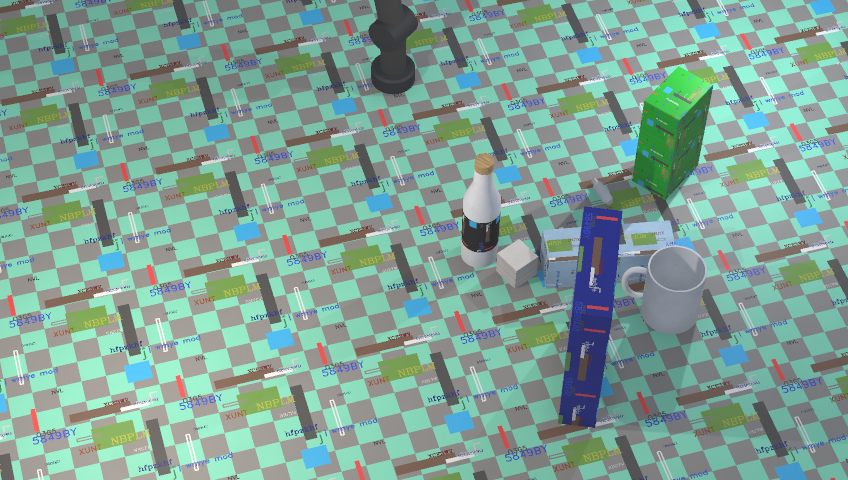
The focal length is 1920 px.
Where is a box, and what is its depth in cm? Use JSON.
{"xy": [671, 132], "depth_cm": 309.1}
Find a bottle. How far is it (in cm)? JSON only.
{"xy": [481, 216], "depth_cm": 301.8}
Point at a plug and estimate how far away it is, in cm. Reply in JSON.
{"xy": [602, 191], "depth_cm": 320.3}
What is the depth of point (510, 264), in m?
3.067
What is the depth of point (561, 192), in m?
3.223
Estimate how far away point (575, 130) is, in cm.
331.0
